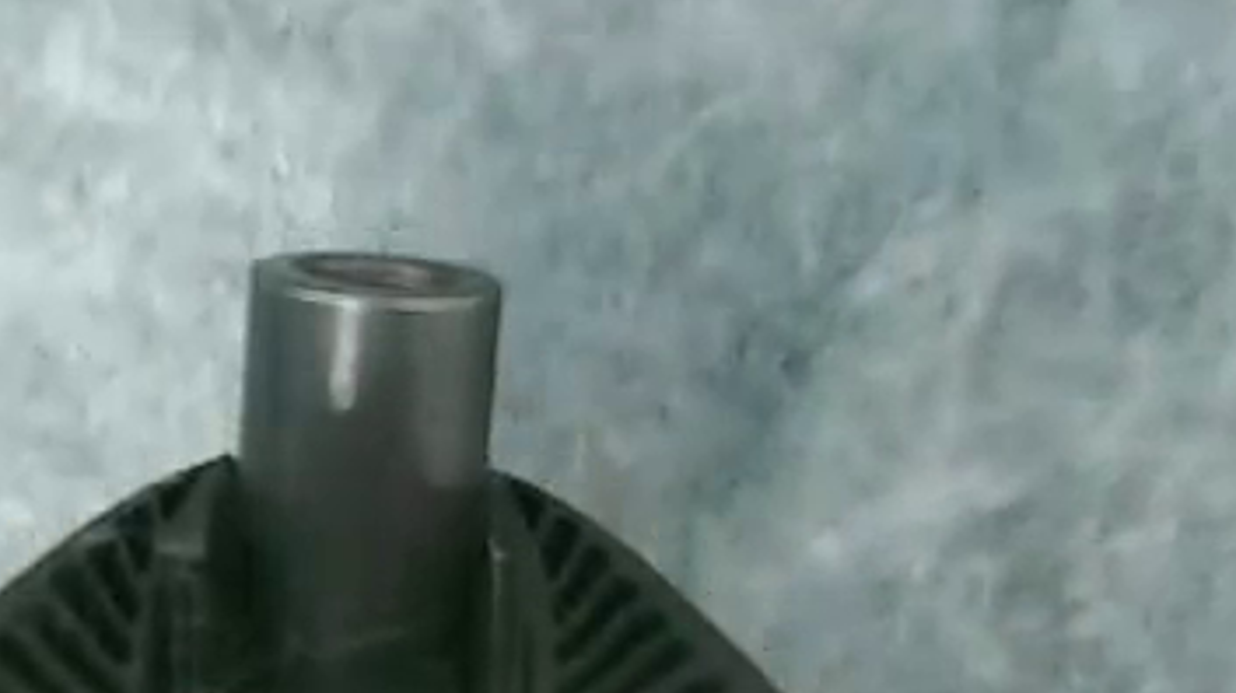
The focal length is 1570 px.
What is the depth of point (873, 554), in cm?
14.7
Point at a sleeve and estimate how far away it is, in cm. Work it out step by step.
Location: (365, 404)
Edge pixels: (245, 511), (486, 513)
Apparent size = sqrt((486 - 245)^2 + (513 - 511)^2) = 241 px
Actual size: about 1.8 cm
Distance = focal length * actual size / apparent size = 1570 * 1.8 / 241 = 11.7 cm
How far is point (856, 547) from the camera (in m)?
0.147
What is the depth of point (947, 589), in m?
0.148
